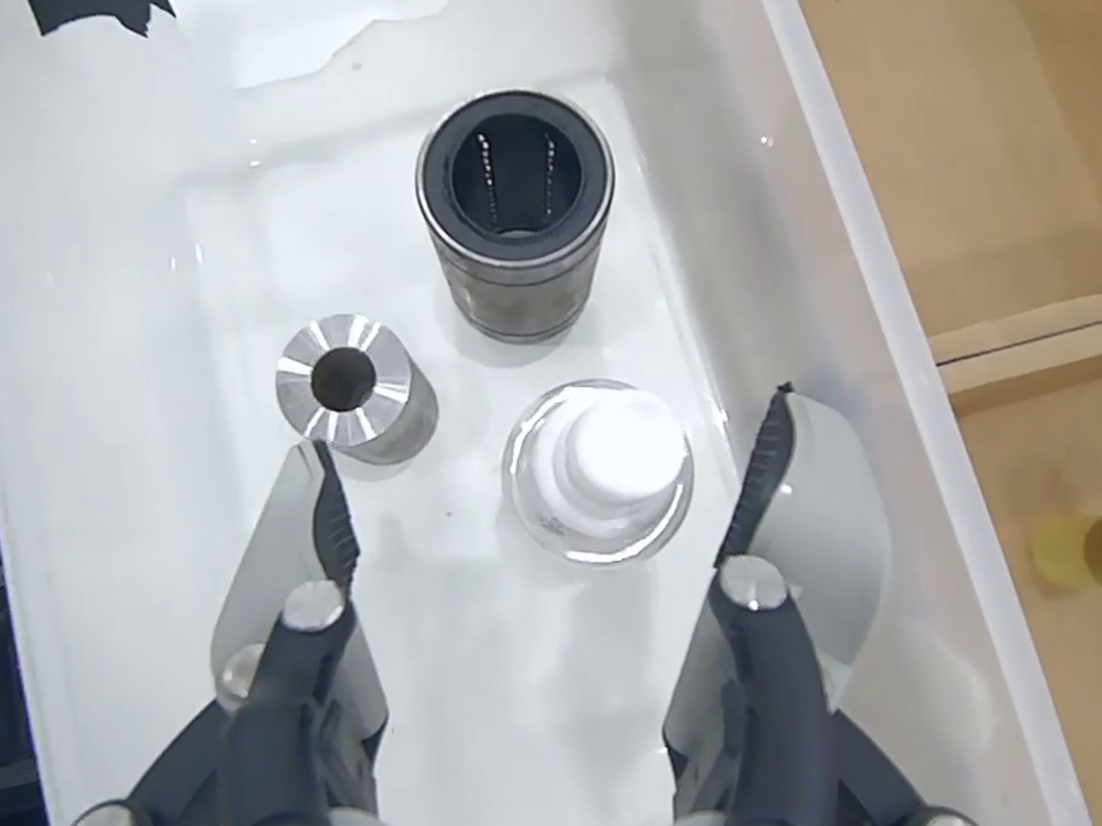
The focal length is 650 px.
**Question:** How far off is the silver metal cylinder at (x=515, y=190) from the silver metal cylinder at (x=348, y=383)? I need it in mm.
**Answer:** approx. 81 mm

